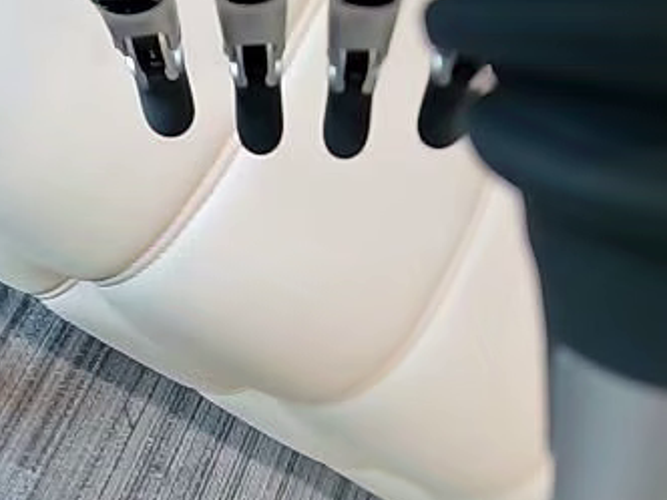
Is the camera more than 60 centimetres away from pixel (125, 165)? (yes/no)
No
Farther one, pixel (35, 217) or pixel (422, 324)? Reply in plain English.
As for pixel (35, 217) and pixel (422, 324), the farther away is pixel (422, 324).
the depth at pixel (432, 390)? Reply in plain English.
Looking through the camera, pixel (432, 390) is about 44.4 centimetres away.
Please tell me the depth of pixel (360, 418) as seen from the camera. Reply in plain English.
Relative to the camera, pixel (360, 418) sits at a depth of 46.4 centimetres.
Taking 21 centimetres as the threshold, is pixel (302, 400) beyond it from the camera? (yes/no)
Yes
